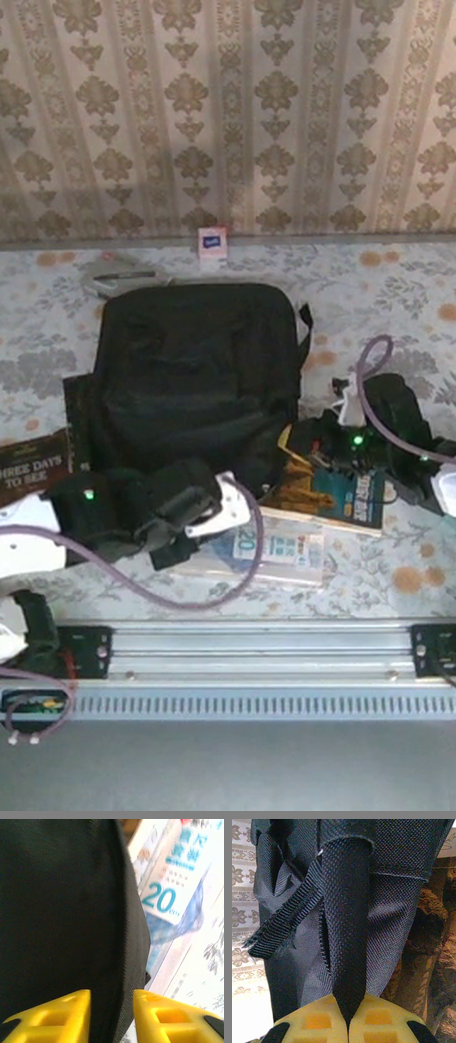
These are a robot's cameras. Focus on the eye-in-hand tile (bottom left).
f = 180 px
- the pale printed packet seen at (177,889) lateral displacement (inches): right: 2.7
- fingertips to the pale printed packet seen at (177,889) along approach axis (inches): 4.6
